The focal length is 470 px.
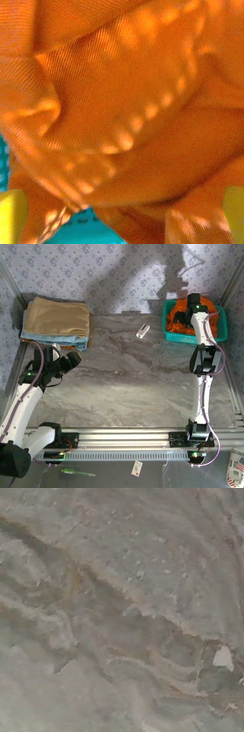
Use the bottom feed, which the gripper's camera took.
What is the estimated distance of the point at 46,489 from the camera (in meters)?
0.291

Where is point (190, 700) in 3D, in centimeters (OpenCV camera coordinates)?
(5.0, 6.5, 33.8)

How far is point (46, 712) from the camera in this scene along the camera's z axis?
284 millimetres

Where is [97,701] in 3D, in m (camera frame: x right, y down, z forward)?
(-0.015, 0.057, 0.301)

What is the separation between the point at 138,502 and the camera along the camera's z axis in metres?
0.324

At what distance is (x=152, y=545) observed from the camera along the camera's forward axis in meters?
0.328

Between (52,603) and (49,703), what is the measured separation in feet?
0.194

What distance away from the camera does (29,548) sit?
0.932 feet

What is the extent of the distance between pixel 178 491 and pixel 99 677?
0.148m

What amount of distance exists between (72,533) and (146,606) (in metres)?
0.071

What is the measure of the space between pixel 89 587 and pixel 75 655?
0.043 m

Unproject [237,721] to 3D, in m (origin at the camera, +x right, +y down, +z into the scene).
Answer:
(0.089, 0.086, 0.359)

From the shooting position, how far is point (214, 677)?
350 mm

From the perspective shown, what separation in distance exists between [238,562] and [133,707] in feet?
0.474

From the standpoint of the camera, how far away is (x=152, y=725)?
1.052ft

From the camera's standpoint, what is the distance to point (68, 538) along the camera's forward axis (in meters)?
0.297

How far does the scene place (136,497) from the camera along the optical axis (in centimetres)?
32.4
